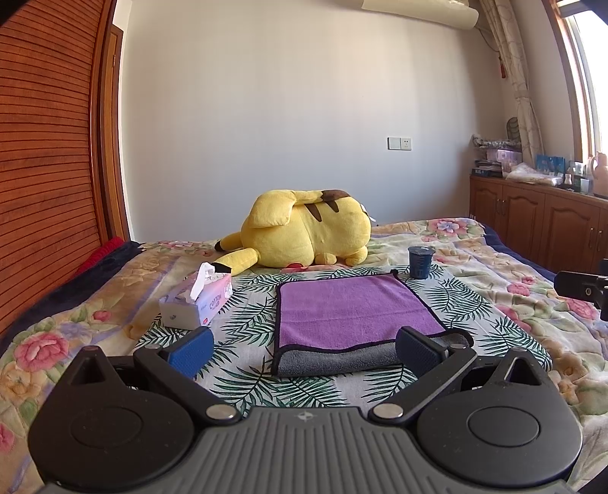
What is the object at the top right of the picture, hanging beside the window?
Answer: It is a light-coloured patterned curtain.
What's the camera's distance to the bed near (494, 273)? Answer in cm. No need to be exact.
Answer: 65 cm
The blue cup near (421, 262) and the leaf-print cloth near (247, 319): which one is nearer to the camera?
Answer: The leaf-print cloth
I'd like to know the distance between the bed near (494, 273) and the blue cup near (421, 262). Answer in cm. No need to be exact.
Answer: 26 cm
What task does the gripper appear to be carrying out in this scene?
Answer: It appears to be folding or unfolding a purple and grey cloth.
what is distance of the yellow plush near (304, 233) to the camera
Answer in cm. No need to be exact.
Answer: 76 cm
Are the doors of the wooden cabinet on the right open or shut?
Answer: They are shut.
